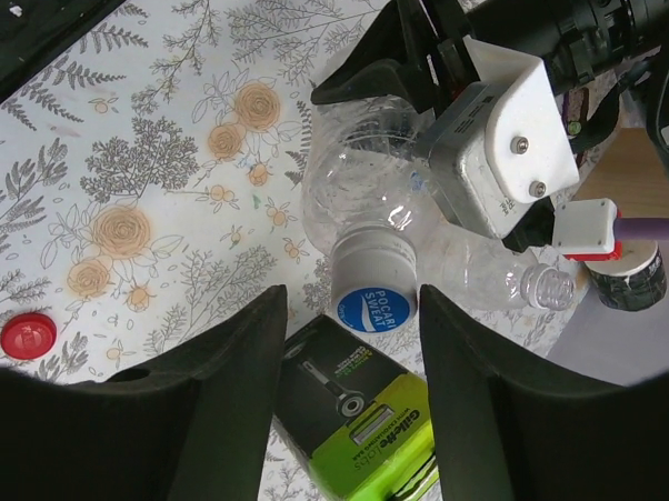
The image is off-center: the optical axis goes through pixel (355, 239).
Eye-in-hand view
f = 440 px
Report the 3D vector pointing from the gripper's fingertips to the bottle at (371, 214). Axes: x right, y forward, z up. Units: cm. [0.7, 1.2, 2.8]
